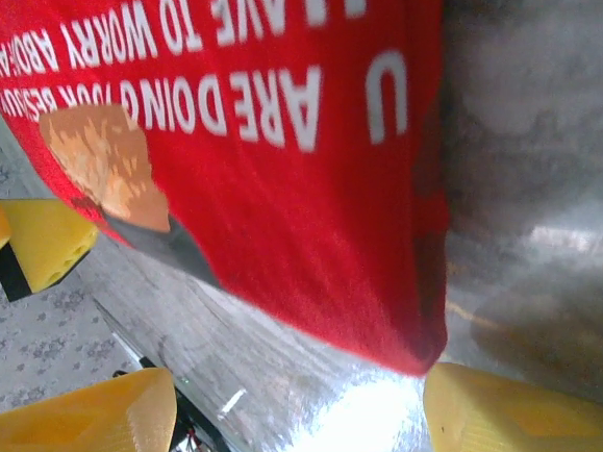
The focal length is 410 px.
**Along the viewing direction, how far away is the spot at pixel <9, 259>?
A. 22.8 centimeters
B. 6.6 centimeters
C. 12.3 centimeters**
A

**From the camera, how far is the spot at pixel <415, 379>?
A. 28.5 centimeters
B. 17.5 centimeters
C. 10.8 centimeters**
C

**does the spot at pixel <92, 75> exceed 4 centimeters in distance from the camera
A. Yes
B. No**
A

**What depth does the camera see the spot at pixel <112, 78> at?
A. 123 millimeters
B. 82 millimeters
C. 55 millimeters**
B

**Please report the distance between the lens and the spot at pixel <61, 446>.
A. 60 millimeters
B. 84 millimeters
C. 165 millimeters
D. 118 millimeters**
A

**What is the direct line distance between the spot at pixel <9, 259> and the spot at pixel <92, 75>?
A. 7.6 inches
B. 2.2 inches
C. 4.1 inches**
A

